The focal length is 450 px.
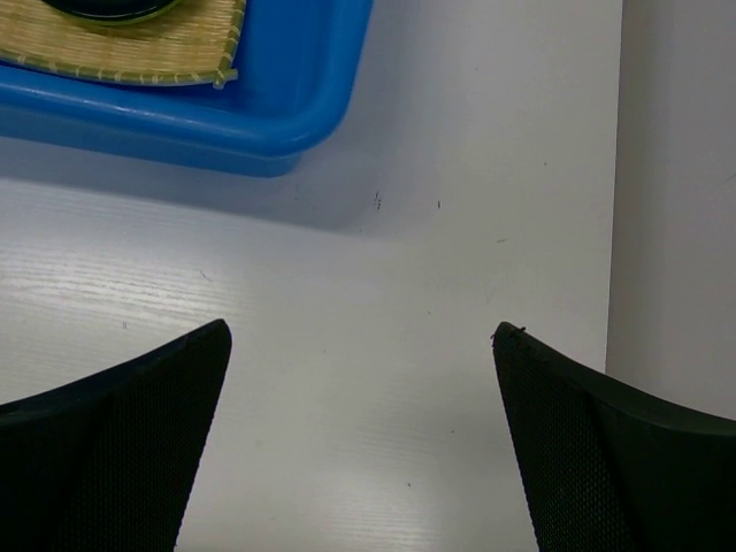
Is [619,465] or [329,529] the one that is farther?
[329,529]

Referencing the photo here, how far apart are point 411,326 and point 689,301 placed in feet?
0.855

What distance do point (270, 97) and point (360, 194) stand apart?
116mm

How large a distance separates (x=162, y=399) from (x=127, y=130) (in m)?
0.193

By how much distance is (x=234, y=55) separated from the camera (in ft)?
1.240

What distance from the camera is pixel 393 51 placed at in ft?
1.384

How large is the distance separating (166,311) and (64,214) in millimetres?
112

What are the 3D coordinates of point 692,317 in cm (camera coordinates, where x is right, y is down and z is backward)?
(28.9, 4.2, -41.0)

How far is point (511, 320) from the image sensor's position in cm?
40.4

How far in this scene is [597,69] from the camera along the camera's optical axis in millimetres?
454

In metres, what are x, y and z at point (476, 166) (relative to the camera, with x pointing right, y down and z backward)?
(0.091, -0.099, -0.419)

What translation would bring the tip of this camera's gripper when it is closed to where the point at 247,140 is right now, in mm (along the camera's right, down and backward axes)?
(-65, -91, -96)

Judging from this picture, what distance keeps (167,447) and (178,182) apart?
1.036 feet

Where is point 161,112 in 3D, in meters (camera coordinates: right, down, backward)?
(-0.115, -0.085, -0.237)

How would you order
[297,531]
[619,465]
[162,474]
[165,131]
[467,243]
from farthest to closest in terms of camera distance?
1. [467,243]
2. [297,531]
3. [165,131]
4. [162,474]
5. [619,465]

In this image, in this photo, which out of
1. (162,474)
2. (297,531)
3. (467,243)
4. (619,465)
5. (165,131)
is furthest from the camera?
(467,243)

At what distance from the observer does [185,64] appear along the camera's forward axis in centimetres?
37.2

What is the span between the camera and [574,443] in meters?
0.088

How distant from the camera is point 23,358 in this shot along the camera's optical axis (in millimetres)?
339

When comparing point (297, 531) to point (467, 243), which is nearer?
point (297, 531)

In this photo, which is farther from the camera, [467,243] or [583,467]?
[467,243]

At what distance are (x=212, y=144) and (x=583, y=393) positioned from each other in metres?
0.226

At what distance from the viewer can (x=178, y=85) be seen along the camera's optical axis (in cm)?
36.8

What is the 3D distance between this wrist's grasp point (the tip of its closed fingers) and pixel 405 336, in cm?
24.2

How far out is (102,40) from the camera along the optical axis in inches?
14.54

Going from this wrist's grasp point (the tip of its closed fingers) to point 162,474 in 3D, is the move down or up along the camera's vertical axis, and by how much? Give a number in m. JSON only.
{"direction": "down", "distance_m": 0.027}

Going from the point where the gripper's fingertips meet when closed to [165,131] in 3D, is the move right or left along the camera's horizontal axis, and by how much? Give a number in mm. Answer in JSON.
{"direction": "left", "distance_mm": 108}
